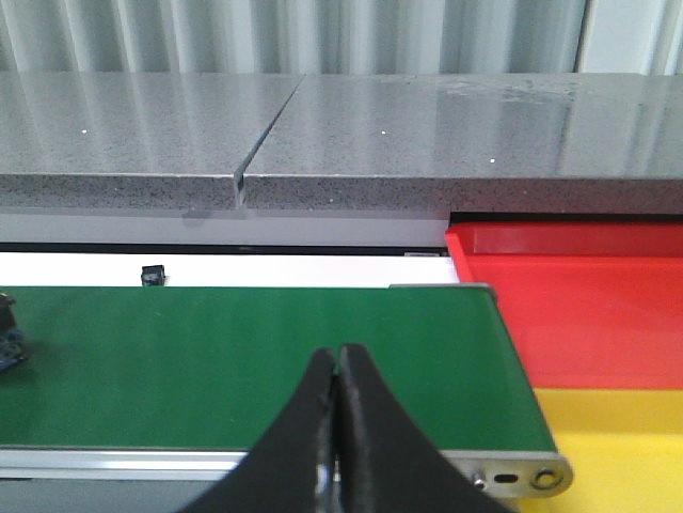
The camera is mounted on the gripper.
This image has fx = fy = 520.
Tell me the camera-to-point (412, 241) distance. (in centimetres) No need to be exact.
58 cm
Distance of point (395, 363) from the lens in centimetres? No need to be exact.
32 cm
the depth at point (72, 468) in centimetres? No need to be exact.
27 cm
